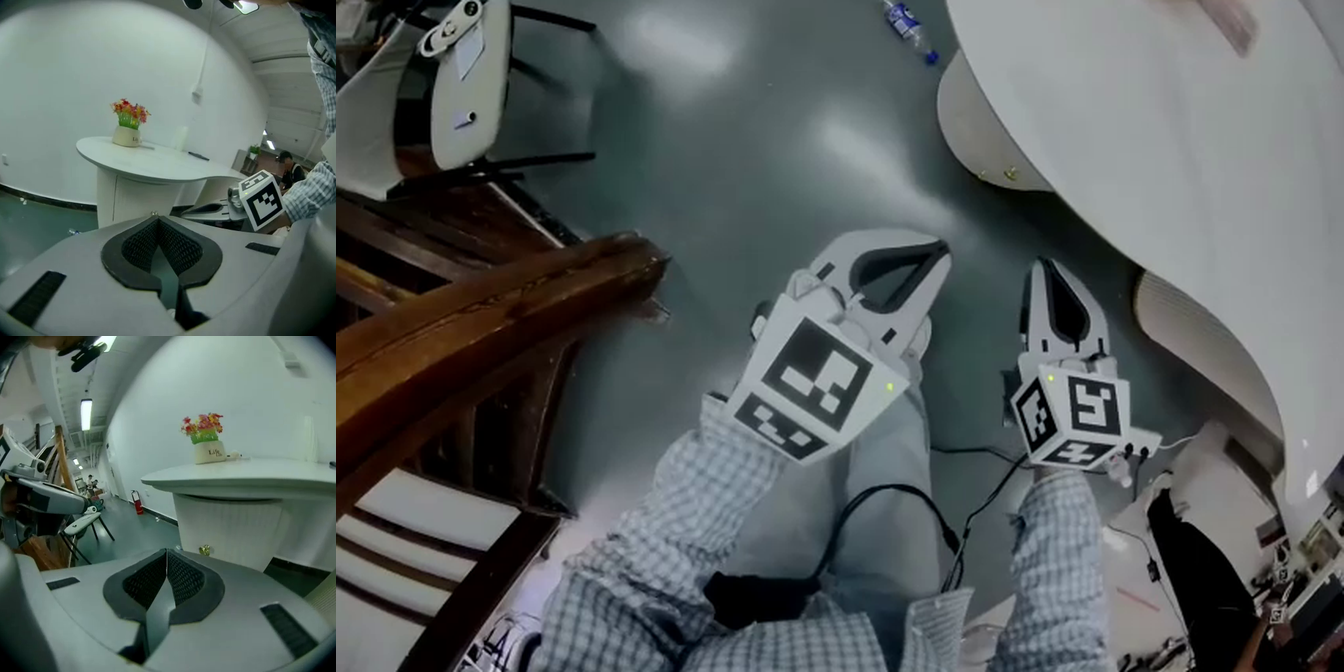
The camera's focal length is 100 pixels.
the pedestal at (115, 197) observed depth (centimeters): 29.5
sensor-to-surface at (231, 157) distance (centimeters): 131.0
distance the pedestal at (115, 197) to the flower pot at (128, 134) (centimeters): 24.8
the flower pot at (128, 134) camera range (centimeters): 36.8
the surface at (169, 207) depth from viewpoint (centimeters): 38.4
camera range to the surface at (188, 119) (centimeters): 84.3
the surface at (225, 174) z-depth (centimeters): 50.6
the surface at (223, 95) distance from viewpoint (centimeters): 90.3
